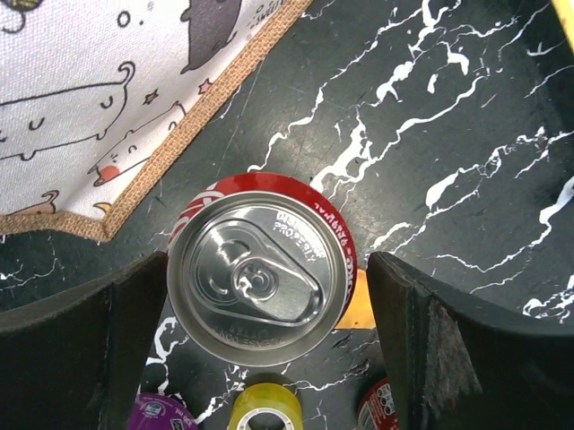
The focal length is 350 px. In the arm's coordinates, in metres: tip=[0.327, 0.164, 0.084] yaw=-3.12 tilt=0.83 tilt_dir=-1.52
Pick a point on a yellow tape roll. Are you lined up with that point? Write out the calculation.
Yellow tape roll: pixel (273, 399)
Going straight down, the gripper lands at: (268, 257)
Gap right in the image ≈ 0.000 m
Gap up in the image ≈ -0.099 m
Image right, in the arm's axes = (cos(yaw), sin(yaw)) = (cos(-3.12), sin(-3.12)) = (-1.000, -0.022)
Image up, in the arm's axes = (-sin(yaw), cos(yaw)) = (0.022, -1.000)
Move = gap right × image right + gap up × image up = 0.000 × (-1.000, -0.022) + (-0.099) × (0.022, -1.000) = (-0.002, 0.099) m
Goal = tip + move = (0.327, 0.164) + (-0.002, 0.099) = (0.325, 0.263) m
Distance to move = √((-0.002)² + 0.099²) = 0.099 m
Lined up (within 0.02 m)? 0.099 ≥ 0.02, so no
